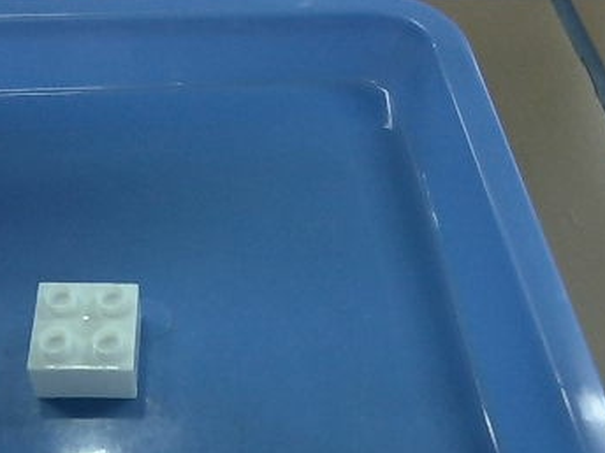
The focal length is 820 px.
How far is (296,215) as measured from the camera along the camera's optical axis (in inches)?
11.85

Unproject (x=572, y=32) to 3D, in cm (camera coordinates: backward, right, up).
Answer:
(-38.8, 12.1, 8.7)

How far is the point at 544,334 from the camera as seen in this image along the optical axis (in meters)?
0.245

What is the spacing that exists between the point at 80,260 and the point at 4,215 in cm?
3.5

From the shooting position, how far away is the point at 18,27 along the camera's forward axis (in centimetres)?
30.9

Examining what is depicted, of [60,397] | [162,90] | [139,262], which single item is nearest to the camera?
[60,397]

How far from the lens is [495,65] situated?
36.8 cm

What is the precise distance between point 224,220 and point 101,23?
0.091m

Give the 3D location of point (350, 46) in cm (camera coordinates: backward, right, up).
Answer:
(-33.9, 1.9, 7.2)

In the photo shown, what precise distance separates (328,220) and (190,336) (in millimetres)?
70

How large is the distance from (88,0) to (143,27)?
0.023 meters

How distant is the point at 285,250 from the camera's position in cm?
29.0

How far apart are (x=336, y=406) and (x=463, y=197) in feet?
0.299

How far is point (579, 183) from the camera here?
0.328 metres

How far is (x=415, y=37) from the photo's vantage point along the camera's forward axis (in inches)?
13.12

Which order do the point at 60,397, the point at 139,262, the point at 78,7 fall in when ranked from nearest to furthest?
the point at 60,397, the point at 139,262, the point at 78,7

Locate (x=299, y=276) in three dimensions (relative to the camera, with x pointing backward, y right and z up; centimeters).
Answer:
(-28.4, -0.1, -1.7)

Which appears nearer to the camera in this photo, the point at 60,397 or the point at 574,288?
the point at 60,397

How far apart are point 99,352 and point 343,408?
0.255 ft

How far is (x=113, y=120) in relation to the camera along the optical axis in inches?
12.66

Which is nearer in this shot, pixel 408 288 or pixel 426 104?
pixel 408 288

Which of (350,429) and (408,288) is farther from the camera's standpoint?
(408,288)

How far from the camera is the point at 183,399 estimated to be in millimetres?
248
